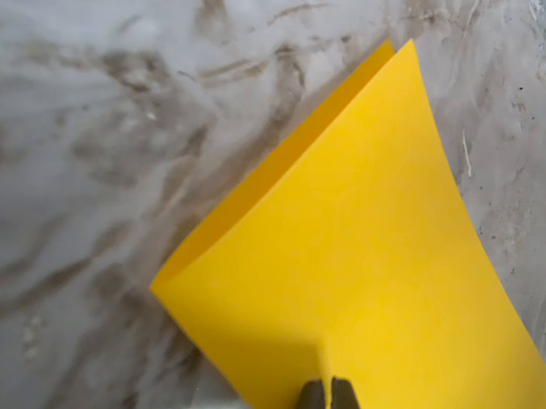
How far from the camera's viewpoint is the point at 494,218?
16.1 centimetres

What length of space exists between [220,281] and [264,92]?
1.63 inches

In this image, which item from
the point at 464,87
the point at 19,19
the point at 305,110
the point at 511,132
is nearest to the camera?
the point at 19,19

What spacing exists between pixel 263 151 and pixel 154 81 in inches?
1.06

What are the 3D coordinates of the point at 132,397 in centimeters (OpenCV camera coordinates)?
(-2.5, 3.3, 7.9)

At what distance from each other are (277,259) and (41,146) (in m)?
0.05

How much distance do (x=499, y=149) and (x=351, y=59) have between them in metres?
0.10

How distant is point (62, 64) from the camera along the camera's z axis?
0.229 ft

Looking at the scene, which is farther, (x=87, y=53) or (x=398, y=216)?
(x=398, y=216)

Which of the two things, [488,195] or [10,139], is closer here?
[10,139]

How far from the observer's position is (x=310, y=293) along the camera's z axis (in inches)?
3.74

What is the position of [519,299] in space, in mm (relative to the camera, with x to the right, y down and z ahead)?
(122, 44, 177)

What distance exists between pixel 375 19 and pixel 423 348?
0.10 m

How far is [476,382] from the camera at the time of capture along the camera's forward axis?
141mm

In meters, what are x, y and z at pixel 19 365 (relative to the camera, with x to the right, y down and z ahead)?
(-0.039, 0.023, 0.069)

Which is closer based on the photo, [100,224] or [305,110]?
[100,224]

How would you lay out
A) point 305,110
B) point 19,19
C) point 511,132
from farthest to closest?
point 511,132 → point 305,110 → point 19,19

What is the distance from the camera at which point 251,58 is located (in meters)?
0.09

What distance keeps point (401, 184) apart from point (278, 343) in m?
0.06

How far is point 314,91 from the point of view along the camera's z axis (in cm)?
10.0

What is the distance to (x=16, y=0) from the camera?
0.217ft

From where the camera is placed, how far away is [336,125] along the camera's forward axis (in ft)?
0.33

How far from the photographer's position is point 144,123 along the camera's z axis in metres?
0.08
